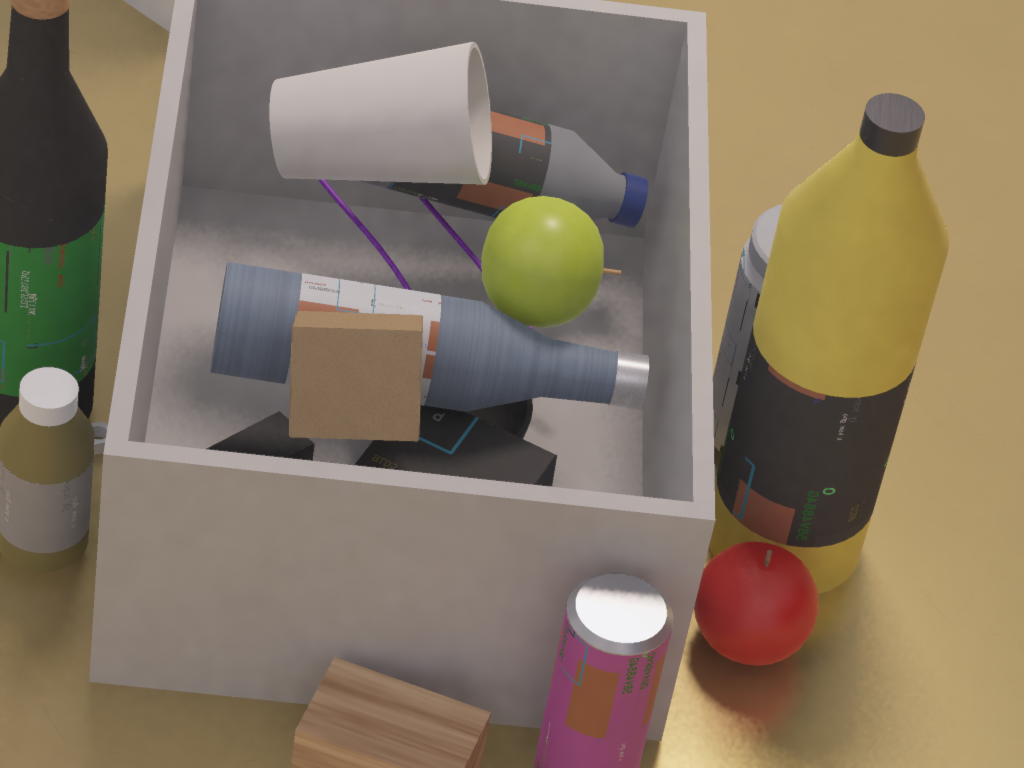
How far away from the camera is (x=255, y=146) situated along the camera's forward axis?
81.14 inches

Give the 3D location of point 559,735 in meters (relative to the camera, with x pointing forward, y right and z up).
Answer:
(1.750, 0.024, -0.176)

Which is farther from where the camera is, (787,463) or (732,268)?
(732,268)

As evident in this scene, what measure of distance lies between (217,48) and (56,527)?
1.078 feet

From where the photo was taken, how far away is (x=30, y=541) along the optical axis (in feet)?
6.038

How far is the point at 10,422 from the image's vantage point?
1807 mm

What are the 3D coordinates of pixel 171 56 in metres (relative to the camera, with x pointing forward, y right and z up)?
(1.908, -0.186, 0.179)

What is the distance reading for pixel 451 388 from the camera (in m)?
1.848

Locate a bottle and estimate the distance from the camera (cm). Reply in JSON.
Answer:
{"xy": [833, 349], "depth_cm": 178.2}

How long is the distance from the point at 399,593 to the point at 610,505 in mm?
123

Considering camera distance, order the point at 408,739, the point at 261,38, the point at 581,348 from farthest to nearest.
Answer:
the point at 261,38, the point at 581,348, the point at 408,739

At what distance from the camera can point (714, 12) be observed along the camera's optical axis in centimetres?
227.4

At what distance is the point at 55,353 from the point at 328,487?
243 mm

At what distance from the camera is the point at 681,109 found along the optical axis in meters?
1.967

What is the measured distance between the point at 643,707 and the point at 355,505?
0.176 meters

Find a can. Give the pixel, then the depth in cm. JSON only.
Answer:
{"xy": [605, 674], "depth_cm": 170.4}

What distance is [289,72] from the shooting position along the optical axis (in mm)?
2021

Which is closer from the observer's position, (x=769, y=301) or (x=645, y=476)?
(x=769, y=301)

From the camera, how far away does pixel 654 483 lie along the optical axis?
189.6 centimetres
